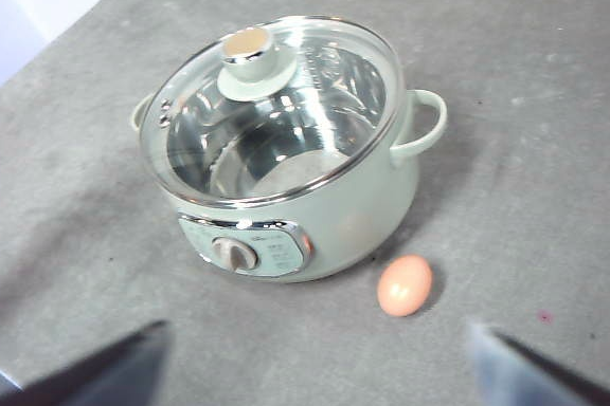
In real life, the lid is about 0.236 m long.
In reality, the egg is 0.046 m wide.
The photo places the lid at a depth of 0.388 m.
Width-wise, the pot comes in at 0.242 m.
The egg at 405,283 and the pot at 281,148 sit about 0.225 m from each other.
